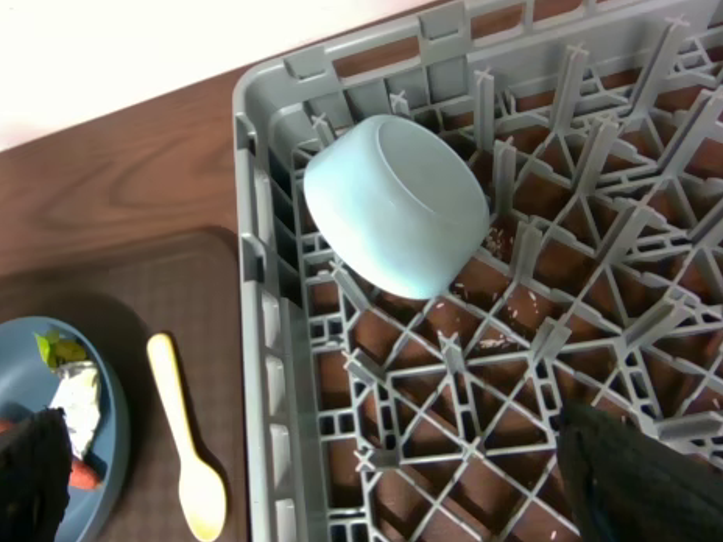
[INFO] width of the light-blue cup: 0.103 meters.
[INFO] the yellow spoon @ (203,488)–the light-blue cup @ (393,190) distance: 0.243 meters.
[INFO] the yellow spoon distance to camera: 0.354 meters.
